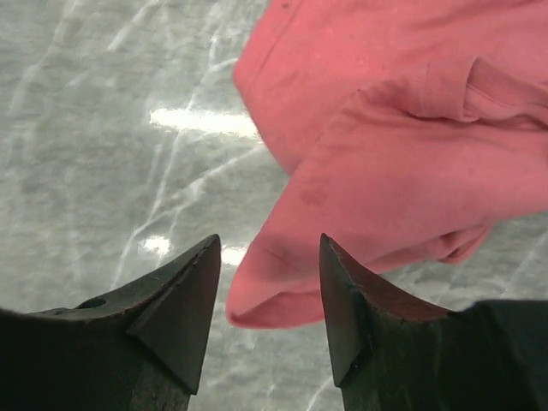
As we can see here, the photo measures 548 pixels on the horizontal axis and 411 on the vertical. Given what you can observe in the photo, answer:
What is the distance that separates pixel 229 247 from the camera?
0.277 meters

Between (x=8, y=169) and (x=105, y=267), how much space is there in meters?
0.119

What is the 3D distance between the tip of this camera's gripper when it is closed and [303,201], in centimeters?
5.5

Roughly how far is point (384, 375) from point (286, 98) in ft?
0.718

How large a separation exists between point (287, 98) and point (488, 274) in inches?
8.15

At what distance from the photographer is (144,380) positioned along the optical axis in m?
0.071

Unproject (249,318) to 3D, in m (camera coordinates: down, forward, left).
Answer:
(0.074, 0.216, 0.020)

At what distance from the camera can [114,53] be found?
26.7cm

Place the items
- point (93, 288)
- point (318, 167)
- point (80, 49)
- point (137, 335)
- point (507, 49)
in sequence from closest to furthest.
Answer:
point (137, 335), point (318, 167), point (507, 49), point (80, 49), point (93, 288)

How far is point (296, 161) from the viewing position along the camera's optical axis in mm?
236

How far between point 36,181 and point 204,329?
0.835ft

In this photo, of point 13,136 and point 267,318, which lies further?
point 13,136

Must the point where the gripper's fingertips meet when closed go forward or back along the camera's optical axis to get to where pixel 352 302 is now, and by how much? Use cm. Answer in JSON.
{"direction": "back", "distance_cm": 6.8}

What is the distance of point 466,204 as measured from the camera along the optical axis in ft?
0.653

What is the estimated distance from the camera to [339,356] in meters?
0.100

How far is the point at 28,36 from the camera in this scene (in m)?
0.272

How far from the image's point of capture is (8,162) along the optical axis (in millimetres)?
286

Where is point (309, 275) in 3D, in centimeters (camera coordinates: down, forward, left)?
(4.3, 20.5, -1.7)

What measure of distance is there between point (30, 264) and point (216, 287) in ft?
0.818

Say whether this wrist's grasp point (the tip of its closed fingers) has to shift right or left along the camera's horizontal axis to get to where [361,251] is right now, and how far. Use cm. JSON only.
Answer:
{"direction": "right", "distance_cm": 5.3}

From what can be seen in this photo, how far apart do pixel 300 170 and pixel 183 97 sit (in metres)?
0.128

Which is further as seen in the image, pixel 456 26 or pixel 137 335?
pixel 456 26

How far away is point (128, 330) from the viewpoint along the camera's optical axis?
6.3 centimetres

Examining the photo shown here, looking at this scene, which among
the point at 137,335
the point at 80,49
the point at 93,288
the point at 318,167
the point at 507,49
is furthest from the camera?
the point at 93,288

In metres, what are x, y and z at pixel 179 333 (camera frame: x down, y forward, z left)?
(0.036, 0.092, 0.028)

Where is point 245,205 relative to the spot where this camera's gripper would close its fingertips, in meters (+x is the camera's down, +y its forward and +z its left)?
(-0.017, 0.123, 0.023)

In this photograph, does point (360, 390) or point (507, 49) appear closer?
point (360, 390)
